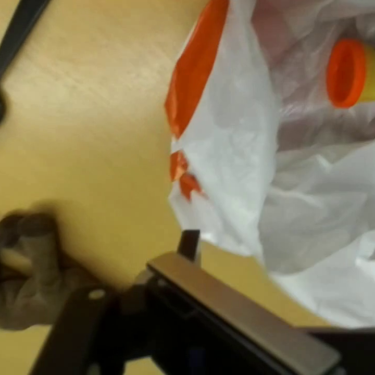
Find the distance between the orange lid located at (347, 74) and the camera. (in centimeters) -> Around 29.7 centimeters
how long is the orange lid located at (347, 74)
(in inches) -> Around 2.0 inches
